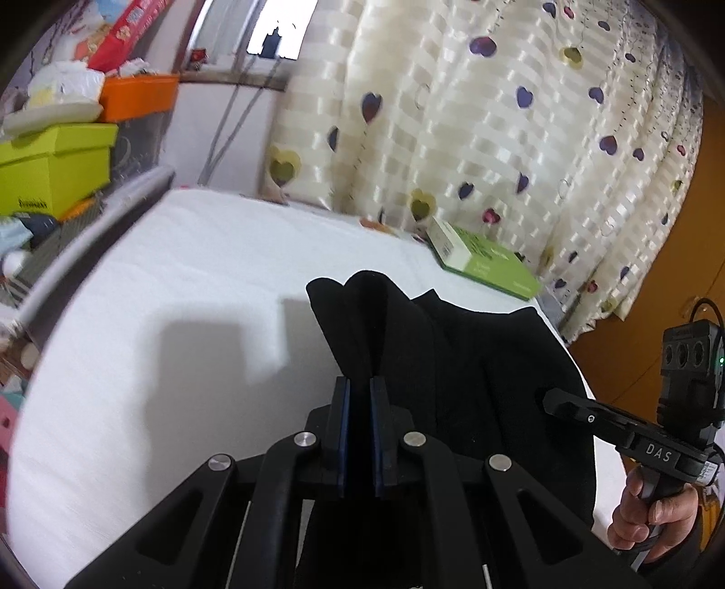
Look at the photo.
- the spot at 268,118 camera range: 17.4in
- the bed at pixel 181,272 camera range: 9.8in
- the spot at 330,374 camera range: 9.2in
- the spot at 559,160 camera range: 19.1in
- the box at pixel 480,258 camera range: 18.0in
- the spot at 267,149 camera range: 19.1in
